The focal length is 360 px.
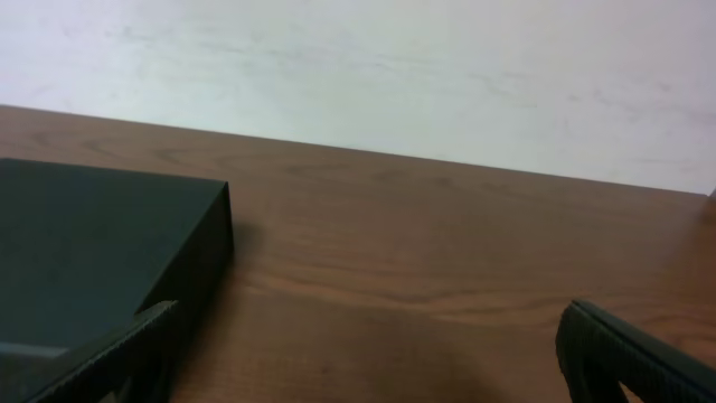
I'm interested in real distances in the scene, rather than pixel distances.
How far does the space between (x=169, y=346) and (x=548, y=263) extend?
1.352ft

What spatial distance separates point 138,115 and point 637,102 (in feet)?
2.581

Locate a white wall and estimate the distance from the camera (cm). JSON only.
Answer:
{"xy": [391, 67], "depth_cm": 52.9}

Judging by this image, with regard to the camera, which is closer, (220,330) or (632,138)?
(220,330)

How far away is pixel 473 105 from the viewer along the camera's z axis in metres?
0.549

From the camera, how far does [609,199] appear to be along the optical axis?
55.4 centimetres

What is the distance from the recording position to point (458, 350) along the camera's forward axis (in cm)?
29.4

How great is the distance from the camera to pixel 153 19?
0.525 m

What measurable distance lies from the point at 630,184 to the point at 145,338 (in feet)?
2.388

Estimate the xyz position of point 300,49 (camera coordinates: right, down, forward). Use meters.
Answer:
(-0.079, -0.218, 0.526)

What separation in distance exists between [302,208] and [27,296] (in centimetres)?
28.0

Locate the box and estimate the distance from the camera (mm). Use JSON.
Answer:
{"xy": [106, 246], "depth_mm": 236}

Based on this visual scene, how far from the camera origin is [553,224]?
0.477m

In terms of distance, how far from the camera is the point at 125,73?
1.869ft

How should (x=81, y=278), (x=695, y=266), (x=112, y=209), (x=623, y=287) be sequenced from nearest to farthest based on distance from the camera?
(x=81, y=278), (x=112, y=209), (x=623, y=287), (x=695, y=266)

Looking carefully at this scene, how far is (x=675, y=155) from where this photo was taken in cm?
56.9

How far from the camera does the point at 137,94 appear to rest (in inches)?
23.07

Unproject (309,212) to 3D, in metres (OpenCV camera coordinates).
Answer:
(-0.055, 0.015, 0.443)

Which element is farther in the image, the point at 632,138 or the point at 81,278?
the point at 632,138
